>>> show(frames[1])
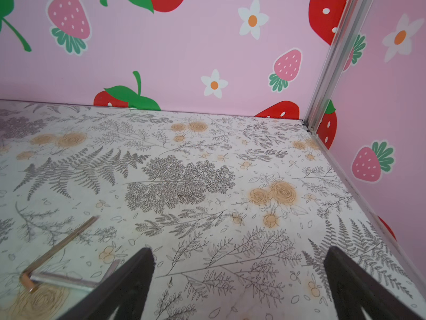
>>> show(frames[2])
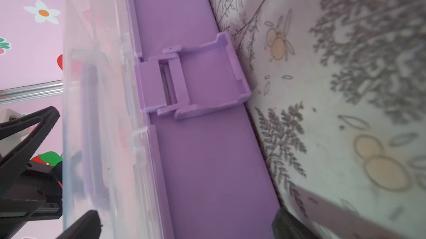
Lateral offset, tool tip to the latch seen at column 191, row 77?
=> 0.4 cm right
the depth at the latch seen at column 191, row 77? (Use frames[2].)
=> 12.4 cm
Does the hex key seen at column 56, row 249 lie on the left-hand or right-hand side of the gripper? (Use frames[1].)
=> Left
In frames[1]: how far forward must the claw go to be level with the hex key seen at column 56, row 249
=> 6.3 cm
